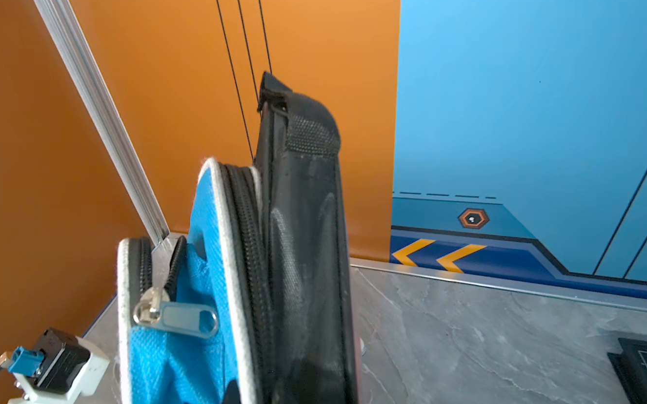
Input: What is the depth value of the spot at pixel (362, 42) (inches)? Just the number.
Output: 20.6
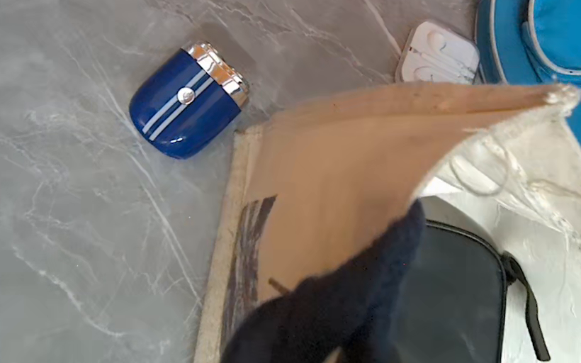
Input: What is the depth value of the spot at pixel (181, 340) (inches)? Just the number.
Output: 13.3
